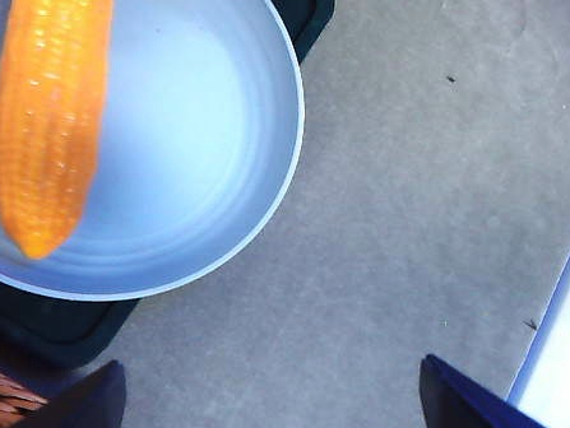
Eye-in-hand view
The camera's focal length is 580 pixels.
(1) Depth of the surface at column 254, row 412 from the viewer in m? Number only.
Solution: 0.309
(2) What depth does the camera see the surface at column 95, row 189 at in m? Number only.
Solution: 0.297
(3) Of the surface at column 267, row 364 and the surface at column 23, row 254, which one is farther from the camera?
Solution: surface at column 267, row 364
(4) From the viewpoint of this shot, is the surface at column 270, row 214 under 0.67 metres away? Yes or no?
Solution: Yes
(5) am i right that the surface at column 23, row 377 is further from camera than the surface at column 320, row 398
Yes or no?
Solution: No
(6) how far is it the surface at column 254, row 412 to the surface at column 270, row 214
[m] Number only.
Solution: 0.108
